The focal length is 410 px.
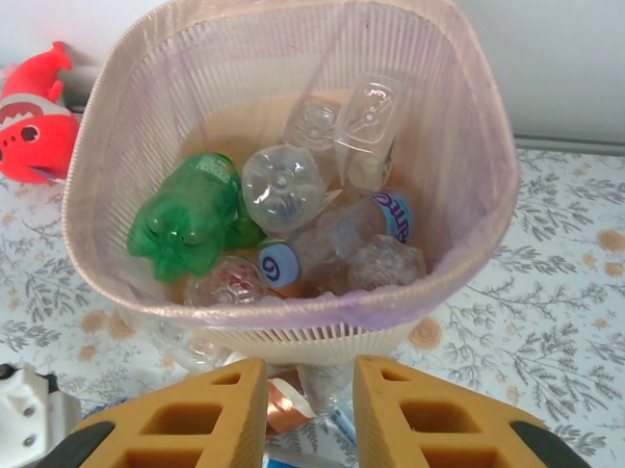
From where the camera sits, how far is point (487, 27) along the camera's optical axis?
0.46 m

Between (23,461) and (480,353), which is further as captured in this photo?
(480,353)

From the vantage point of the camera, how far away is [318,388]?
1.352 feet

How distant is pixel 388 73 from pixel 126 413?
34.0 centimetres

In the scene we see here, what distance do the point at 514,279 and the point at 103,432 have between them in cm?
50.2

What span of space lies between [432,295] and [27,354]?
526 millimetres

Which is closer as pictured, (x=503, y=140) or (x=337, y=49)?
(x=503, y=140)

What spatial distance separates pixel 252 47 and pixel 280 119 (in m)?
0.08

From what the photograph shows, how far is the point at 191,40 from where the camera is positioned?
12.42 inches

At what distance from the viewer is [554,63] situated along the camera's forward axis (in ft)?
1.60

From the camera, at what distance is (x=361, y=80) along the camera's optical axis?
0.37 m

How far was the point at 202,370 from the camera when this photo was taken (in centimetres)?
46.9

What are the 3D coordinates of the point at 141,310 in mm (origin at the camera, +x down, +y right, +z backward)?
(35, -78, -187)

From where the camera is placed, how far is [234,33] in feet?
1.06

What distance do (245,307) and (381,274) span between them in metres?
0.15

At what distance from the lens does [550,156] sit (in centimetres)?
55.5

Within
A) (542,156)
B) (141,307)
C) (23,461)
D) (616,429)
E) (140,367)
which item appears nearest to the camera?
(141,307)

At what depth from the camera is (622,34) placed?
0.44 meters

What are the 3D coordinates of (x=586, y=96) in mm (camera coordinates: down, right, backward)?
(-177, 351, -522)

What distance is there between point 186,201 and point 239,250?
0.09 m

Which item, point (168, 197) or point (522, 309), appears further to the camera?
point (522, 309)

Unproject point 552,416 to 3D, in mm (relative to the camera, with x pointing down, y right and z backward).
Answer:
(185, 244, -417)

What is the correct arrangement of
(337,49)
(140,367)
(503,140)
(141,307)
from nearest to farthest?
(141,307), (503,140), (337,49), (140,367)
